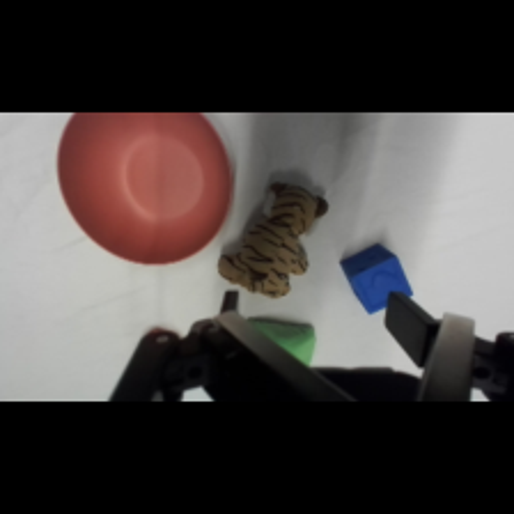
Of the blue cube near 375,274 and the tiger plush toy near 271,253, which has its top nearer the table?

the blue cube

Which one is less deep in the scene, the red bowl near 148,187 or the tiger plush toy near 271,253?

the tiger plush toy

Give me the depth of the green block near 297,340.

0.366m

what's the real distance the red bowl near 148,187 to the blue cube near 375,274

0.286m

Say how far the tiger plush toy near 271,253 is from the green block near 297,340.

0.143m

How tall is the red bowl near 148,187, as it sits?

0.056m

